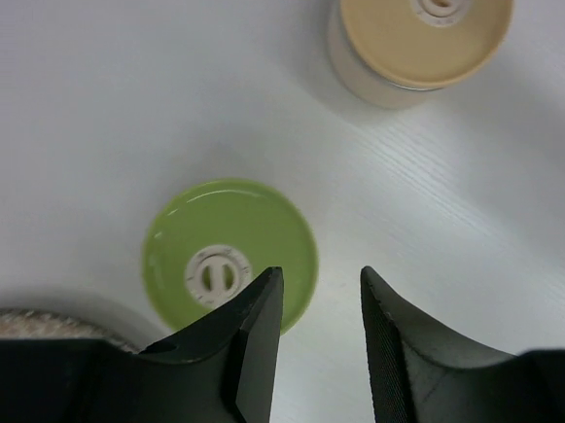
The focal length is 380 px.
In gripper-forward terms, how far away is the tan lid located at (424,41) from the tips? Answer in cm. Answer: 17.3 centimetres.
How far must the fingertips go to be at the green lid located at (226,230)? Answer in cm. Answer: 11.6 centimetres.
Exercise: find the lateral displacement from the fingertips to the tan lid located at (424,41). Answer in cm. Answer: Right by 6.9 centimetres.
